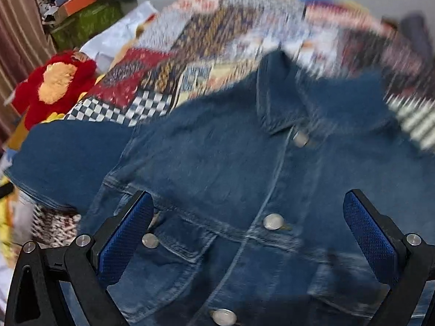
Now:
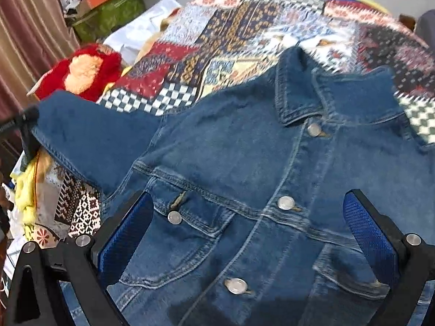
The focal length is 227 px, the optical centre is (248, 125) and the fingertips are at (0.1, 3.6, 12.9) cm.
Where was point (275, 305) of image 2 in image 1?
out of view
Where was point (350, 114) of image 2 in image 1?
[339, 120]
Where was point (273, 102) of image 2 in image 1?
[255, 109]
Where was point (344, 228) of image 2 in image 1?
[340, 245]
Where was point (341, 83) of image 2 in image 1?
[327, 87]
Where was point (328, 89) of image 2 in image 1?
[313, 93]
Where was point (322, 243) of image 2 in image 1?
[317, 263]
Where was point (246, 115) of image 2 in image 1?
[225, 124]
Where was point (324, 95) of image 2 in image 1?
[310, 100]
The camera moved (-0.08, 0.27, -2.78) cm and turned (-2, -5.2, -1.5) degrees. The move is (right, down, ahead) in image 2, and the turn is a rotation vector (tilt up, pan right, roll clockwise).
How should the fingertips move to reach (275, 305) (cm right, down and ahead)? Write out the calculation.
Match in image 1: out of view, so can't triangulate
Estimated depth ≈ 14.2 cm
Right of the camera ≈ 2.2 cm
Down from the camera ≈ 14.9 cm
From the fingertips = (right, down, depth) - fingertips = (2.2, 14.9, 14.2) - (0.1, 3.6, 12.9) = (2.1, 11.3, 1.3) cm
Between the fingers? no
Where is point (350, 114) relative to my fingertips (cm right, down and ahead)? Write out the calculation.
Match in image 1: (339, 120)
Lens distortion: too large to triangulate
Estimated depth ≈ 27.3 cm
Right of the camera ≈ 13.3 cm
Down from the camera ≈ -1.4 cm
From the fingertips = (right, down, depth) - fingertips = (13.3, -1.4, 27.3) - (0.1, 3.6, 12.9) = (13.2, -5.0, 14.4) cm
Between the fingers? no
